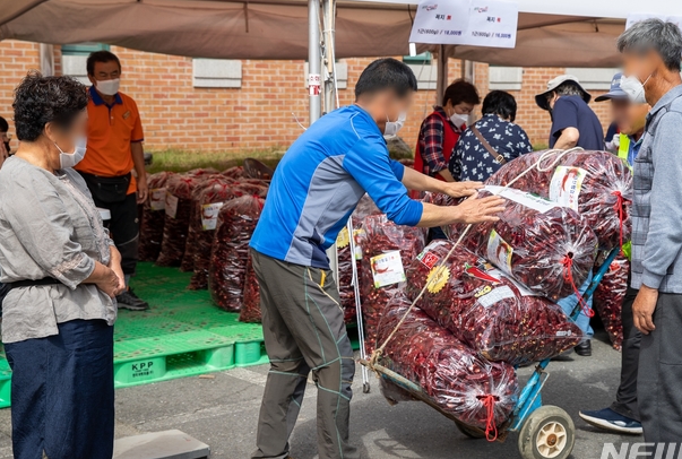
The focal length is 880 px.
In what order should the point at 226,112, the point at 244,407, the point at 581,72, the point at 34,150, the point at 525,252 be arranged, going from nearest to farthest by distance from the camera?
the point at 34,150 < the point at 525,252 < the point at 244,407 < the point at 226,112 < the point at 581,72

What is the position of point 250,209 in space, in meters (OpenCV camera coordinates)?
(-0.67, -0.15, 6.51)

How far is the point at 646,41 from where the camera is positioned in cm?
326

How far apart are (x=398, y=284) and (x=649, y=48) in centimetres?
253

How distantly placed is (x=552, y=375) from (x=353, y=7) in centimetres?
507

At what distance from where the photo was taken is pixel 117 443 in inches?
164

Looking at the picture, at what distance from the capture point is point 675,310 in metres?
3.20

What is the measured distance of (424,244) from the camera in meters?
5.73

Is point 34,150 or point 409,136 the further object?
point 409,136

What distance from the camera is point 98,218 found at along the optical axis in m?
3.19

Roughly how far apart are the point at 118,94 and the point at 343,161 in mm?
3636

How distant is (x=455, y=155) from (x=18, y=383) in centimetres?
386

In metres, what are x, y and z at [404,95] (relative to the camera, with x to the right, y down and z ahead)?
(0.28, -0.58, 3.79)

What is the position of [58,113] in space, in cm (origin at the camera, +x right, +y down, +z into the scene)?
(-96, -39, 300)

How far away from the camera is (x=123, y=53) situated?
12381 mm

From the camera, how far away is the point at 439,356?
3.78m

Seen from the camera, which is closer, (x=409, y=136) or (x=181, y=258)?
(x=181, y=258)

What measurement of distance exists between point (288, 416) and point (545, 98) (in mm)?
3629

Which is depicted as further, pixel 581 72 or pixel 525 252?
pixel 581 72

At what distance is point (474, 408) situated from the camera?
372 centimetres

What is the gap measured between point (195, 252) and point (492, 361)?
4105 mm

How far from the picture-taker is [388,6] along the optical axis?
30.4 ft

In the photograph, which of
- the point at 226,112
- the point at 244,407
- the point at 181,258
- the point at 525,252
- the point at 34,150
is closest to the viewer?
the point at 34,150
